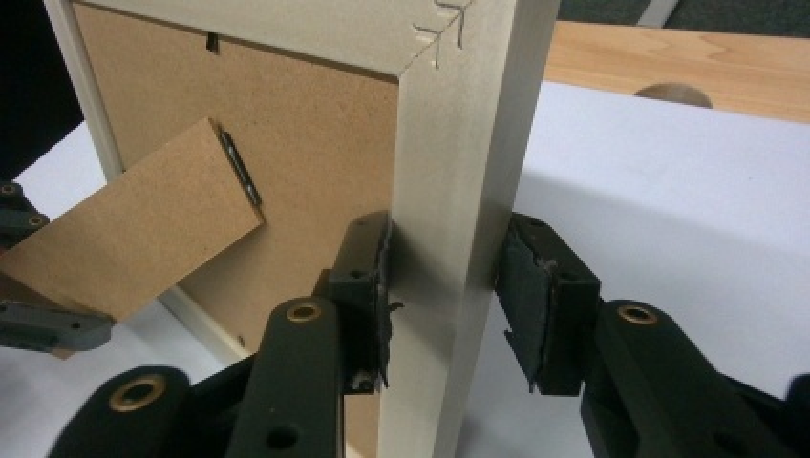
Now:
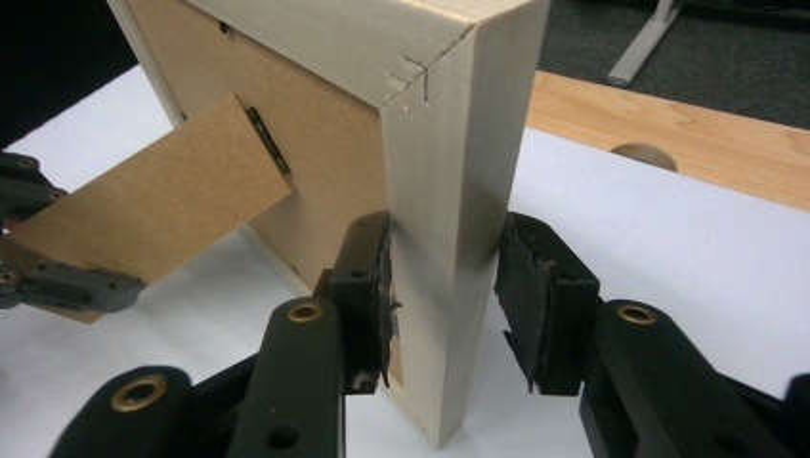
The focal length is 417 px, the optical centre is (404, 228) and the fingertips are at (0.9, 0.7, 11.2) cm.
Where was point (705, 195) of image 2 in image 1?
[746, 129]
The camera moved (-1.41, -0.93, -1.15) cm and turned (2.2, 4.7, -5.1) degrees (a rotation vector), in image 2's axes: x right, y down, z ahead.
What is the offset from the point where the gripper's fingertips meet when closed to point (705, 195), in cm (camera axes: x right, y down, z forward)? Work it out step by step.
Match in image 1: (746, 129)
Lens distortion: small
Corrected for the turn = (746, 129) rotated by (-2.2, -4.7, 5.1) degrees = (696, 178)
Parallax in y = 178 - 195 = -17 px
Pixels from centre = 178 - 228 = -50 px
Depth = (focal length * move down - pixels from centre * move ahead) / parallax = (417 * (-0.93) - (-50) * (-1.15)) / (-17) = (-387.81 - 57.5) / (-17) = -445.31 / (-17) = 26.2 cm
Right of the camera ~ 19.2 cm
Down from the camera ~ -2.1 cm
Offset = (right, down, depth) - fingertips = (19.2, -2.1, 26.2) - (0.9, 0.7, 11.2) = (18.3, -2.8, 15.0) cm
Between the fingers? no
